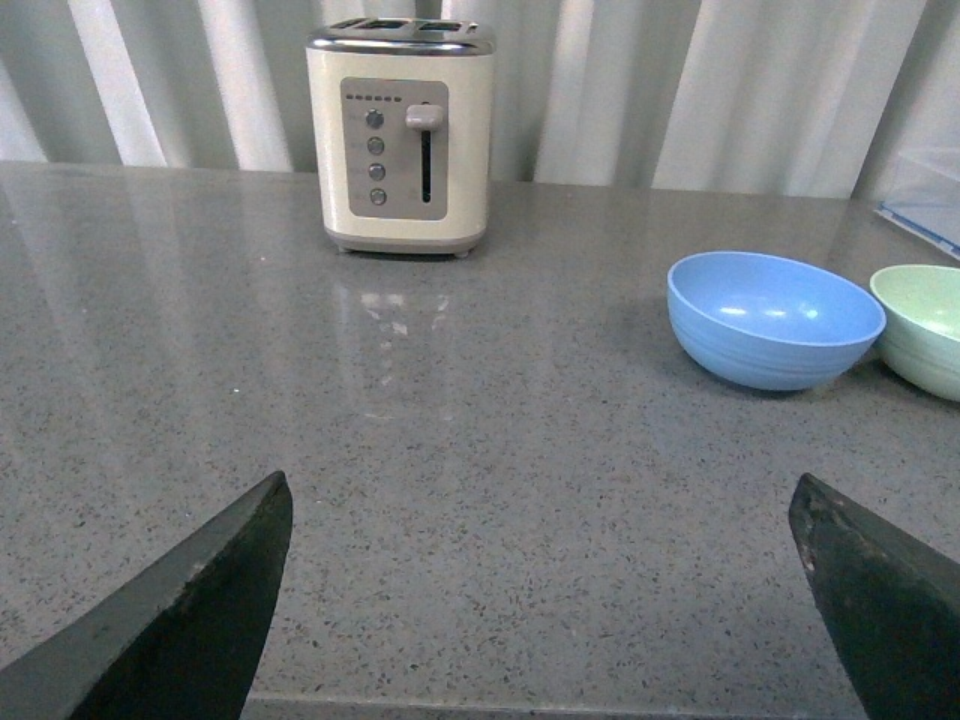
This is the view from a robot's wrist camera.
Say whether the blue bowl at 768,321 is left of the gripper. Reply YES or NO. NO
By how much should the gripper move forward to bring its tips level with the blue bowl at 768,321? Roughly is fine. 32cm
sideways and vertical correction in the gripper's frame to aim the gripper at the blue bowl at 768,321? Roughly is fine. right: 20cm; down: 12cm
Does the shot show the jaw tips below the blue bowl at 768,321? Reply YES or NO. YES
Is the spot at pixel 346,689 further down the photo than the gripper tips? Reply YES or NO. YES
